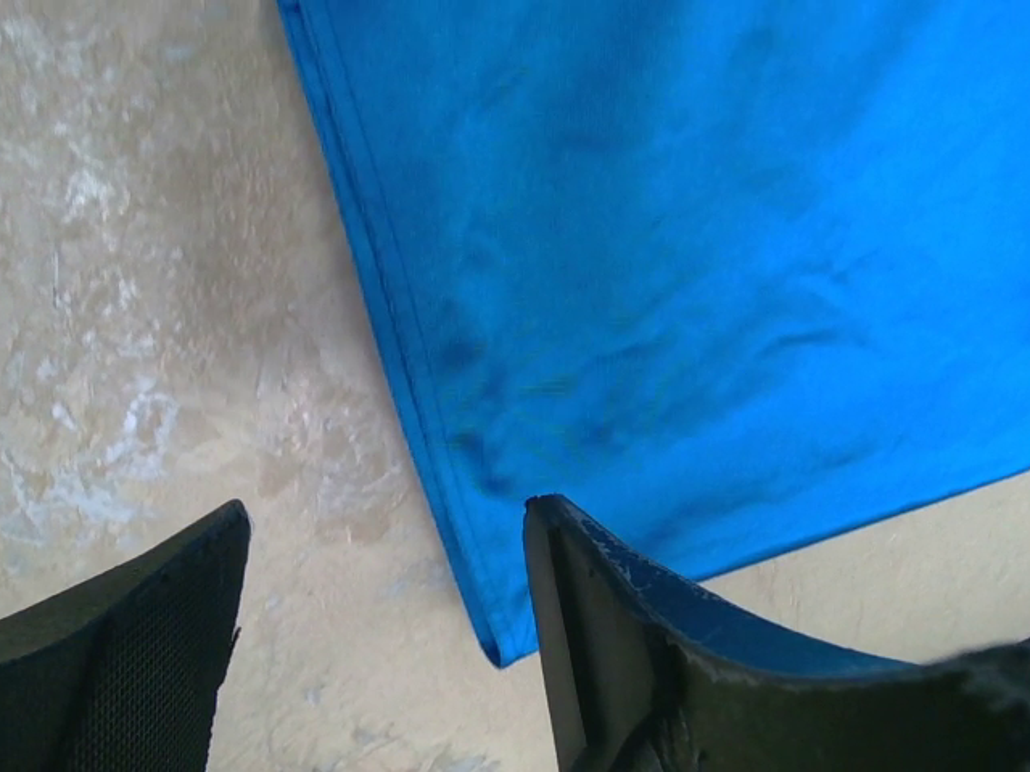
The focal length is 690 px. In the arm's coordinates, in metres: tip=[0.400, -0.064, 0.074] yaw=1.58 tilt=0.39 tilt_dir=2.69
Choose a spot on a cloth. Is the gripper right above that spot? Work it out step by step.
Cloth: pixel (723, 217)
Where the gripper would land: (368, 382)
Gap right in the picture ≈ 0.102 m
Gap up in the picture ≈ 0.045 m
Picture right, in the arm's axes = (cos(yaw), sin(yaw)) = (cos(1.58), sin(1.58)) = (-0.009, 1.000)
Picture up, in the arm's axes = (-sin(yaw), cos(yaw)) = (-1.000, -0.009)
Move = gap right × picture right + gap up × picture up = 0.102 × (-0.009, 1.000) + 0.045 × (-1.000, -0.009) = (-0.046, 0.102) m
Goal = tip + move = (0.400, -0.064) + (-0.046, 0.102) = (0.354, 0.038) m
Length of the move = √((-0.046)² + 0.102²) = 0.112 m
Lined up (within 0.02 m)? 0.112 ≥ 0.02, so no
